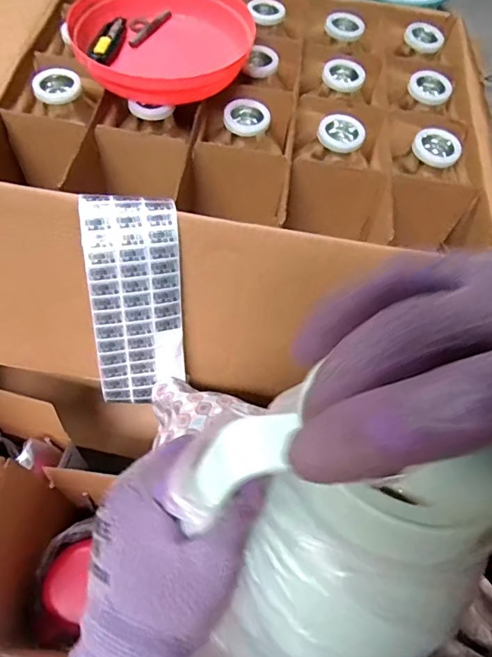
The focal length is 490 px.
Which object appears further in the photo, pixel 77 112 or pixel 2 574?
pixel 77 112

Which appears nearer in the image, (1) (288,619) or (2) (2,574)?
(1) (288,619)

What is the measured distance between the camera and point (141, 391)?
56.6 centimetres

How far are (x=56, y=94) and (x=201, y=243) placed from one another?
0.282 m

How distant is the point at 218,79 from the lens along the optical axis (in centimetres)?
60.3

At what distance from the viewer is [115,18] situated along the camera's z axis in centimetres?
63.2

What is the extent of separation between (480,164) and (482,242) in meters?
0.112

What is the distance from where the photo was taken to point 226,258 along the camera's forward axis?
512 mm

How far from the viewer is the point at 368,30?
73.2 centimetres

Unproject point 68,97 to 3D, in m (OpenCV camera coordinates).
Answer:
(-0.221, -0.286, 0.589)

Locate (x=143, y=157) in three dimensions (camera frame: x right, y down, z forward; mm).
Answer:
(-124, -207, 577)

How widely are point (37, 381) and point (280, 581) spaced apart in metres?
0.569

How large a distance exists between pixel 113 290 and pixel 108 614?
34.4 centimetres

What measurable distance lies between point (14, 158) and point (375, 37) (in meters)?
0.553

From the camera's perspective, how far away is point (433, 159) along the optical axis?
1.949 ft

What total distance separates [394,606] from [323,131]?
529mm

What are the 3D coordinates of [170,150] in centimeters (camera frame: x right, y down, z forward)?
(-9.0, -21.2, 56.8)

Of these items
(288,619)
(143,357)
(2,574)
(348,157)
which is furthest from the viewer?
(348,157)

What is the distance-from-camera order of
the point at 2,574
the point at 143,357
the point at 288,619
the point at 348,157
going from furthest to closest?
the point at 348,157, the point at 143,357, the point at 2,574, the point at 288,619

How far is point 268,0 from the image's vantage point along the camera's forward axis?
71.3 cm

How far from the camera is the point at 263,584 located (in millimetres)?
229

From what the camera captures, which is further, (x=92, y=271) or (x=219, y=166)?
(x=219, y=166)

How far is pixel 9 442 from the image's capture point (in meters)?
0.612
